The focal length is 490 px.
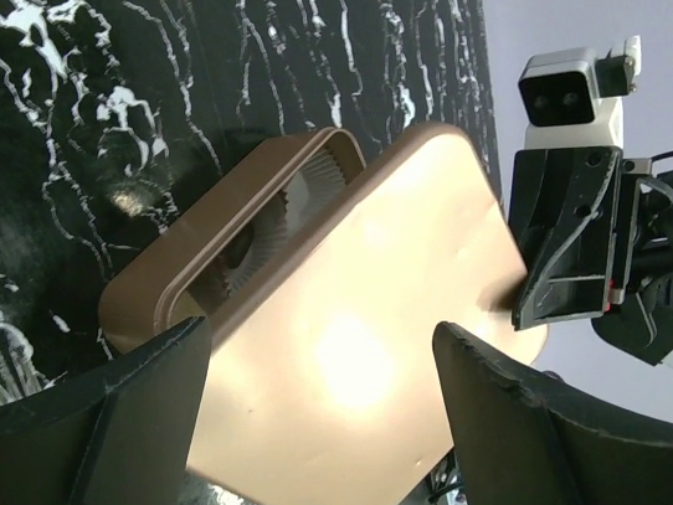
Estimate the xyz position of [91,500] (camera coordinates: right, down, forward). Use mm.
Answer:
(-38, 39, 73)

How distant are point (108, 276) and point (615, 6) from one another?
0.69 meters

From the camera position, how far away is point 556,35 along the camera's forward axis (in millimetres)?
677

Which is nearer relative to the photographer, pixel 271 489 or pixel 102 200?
pixel 271 489

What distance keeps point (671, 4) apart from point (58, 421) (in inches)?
30.27

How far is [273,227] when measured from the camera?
0.31 meters

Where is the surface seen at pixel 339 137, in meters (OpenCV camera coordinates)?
(0.002, -0.074, 0.315)

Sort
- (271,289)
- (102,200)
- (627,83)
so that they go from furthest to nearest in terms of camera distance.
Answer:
(627,83) > (102,200) > (271,289)

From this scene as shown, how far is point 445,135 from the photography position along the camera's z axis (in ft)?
0.65

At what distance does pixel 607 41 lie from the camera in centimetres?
64.8

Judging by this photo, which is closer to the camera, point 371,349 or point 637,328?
point 371,349

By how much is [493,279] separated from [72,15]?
0.24 metres

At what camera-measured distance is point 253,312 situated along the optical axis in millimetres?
180

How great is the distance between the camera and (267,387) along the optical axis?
19.5 cm

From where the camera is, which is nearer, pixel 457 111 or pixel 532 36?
pixel 457 111

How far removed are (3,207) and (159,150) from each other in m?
0.09

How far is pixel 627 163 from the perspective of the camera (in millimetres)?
292

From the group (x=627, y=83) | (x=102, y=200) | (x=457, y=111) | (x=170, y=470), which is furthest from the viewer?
(x=457, y=111)

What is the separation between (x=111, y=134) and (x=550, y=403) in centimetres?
24.2

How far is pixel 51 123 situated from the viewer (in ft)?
0.74

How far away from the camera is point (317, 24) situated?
15.08 inches

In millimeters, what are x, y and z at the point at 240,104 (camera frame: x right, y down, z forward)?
(-63, -96, 319)

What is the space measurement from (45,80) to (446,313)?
0.22 metres
